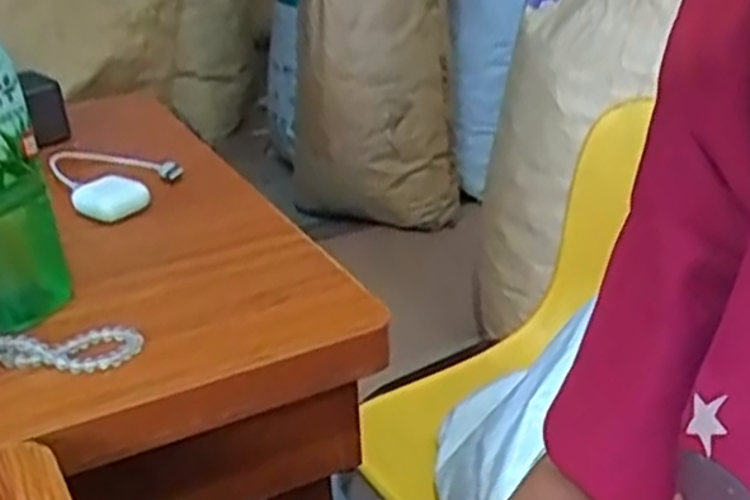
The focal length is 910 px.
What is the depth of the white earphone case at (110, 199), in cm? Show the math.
Edges: (76, 212), (146, 186)
Physical size ≈ 5.4 cm
Apparent size = √((146 − 76)² + (212 − 186)²) = 75 px
Distance from the camera = focal length × physical size / apparent size = 910 × 5.4 / 75 = 65.5 cm
